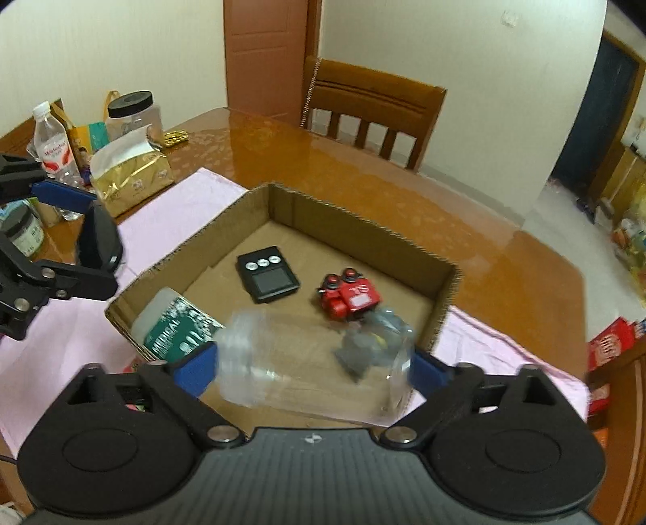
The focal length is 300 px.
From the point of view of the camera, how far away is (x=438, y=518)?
3.2 cm

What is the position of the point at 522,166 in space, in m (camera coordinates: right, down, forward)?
(1.332, -0.704, 1.471)

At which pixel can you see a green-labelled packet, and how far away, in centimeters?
(177, 328), 24.1 centimeters

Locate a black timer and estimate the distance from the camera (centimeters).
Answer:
(266, 274), 32.3 centimeters

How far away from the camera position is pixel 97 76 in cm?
72.4

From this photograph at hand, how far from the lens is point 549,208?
194.0cm

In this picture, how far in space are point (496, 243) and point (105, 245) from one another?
0.508 meters

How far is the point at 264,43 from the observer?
137.4cm

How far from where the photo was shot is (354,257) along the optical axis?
363mm

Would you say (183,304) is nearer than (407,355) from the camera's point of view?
No

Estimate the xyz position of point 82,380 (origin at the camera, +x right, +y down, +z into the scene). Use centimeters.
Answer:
(-7.0, 3.1, 6.8)

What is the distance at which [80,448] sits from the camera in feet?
0.130

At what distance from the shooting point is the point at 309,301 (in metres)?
0.321

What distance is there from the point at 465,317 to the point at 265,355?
11.56 inches

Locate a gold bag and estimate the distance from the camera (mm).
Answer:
[129,177], 391 mm

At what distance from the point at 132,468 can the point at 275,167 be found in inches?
20.37

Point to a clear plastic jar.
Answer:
(311,364)

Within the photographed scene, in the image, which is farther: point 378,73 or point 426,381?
point 378,73

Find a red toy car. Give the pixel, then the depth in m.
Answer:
(349,296), 0.292 m

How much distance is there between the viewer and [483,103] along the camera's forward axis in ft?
4.498

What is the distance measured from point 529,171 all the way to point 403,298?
1838 mm

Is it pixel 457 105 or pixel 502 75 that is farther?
pixel 457 105
